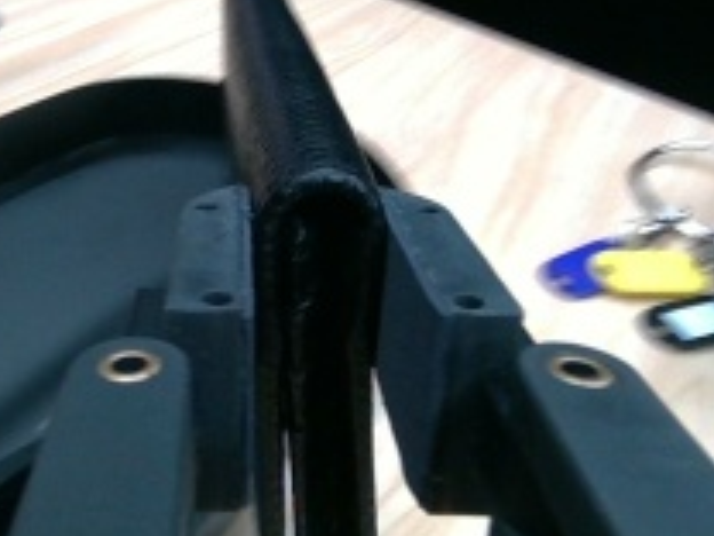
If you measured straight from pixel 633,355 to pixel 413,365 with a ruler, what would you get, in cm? I get 22.9 cm.
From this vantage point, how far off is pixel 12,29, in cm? Pixel 12,29 sits about 36.8 cm away.
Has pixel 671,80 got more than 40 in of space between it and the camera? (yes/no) no
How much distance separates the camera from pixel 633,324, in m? Estimated at 0.305 m.
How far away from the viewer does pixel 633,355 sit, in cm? About 29.2 cm from the camera.
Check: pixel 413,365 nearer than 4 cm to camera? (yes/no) no
